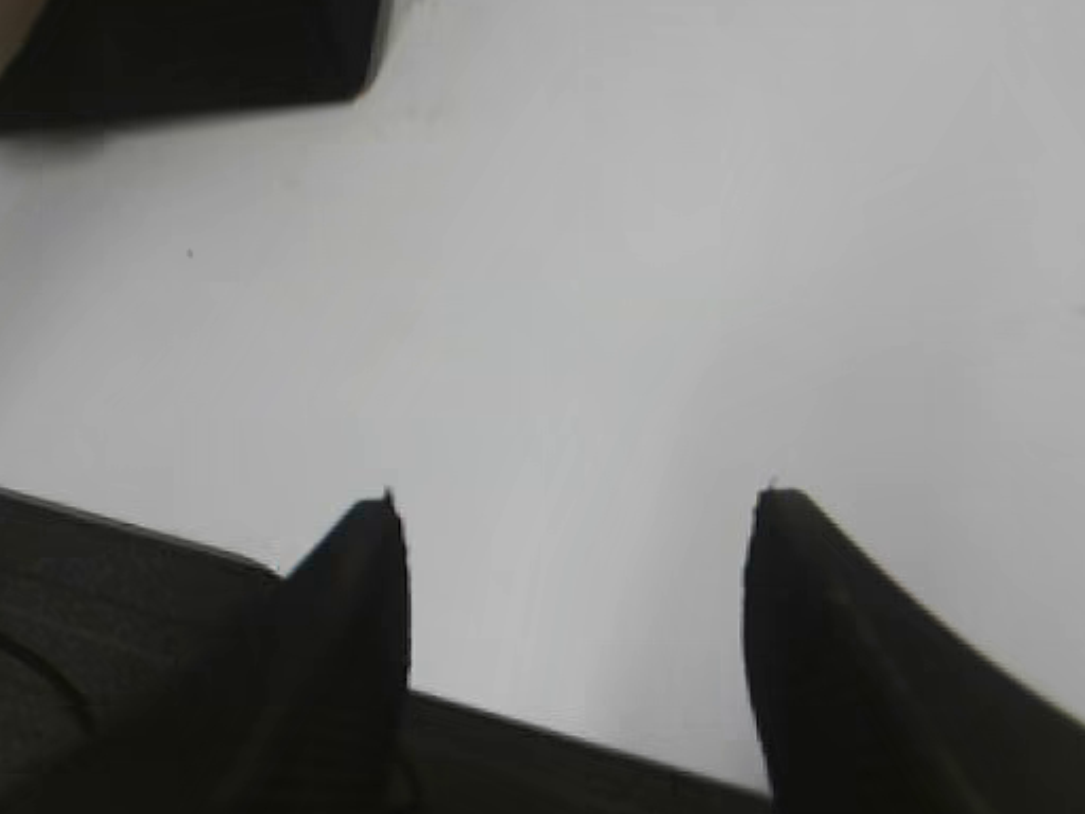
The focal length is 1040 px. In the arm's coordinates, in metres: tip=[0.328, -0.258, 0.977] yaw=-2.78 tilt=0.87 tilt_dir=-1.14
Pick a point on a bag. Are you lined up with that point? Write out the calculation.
Bag: at (185, 7)
Going straight down, the gripper lands at: (625, 743)
Offset right in the picture ≈ -0.144 m
Offset up in the picture ≈ 0.238 m
Picture right, in the arm's axes = (cos(yaw), sin(yaw)) = (cos(-2.78), sin(-2.78)) = (-0.935, -0.354)
Picture up, in the arm's axes = (-sin(yaw), cos(yaw)) = (0.354, -0.935)
Move = offset right · picture right + offset up · picture up = -0.144 · (-0.935, -0.354) + 0.238 · (0.354, -0.935) = (0.219, -0.172) m
Goal = tip + move = (0.328, -0.258) + (0.219, -0.172) = (0.547, -0.430) m
Length of the move = √(0.219² + (-0.172)²) = 0.278 m
Lined up (within 0.02 m)? 0.278 ≥ 0.02, so no
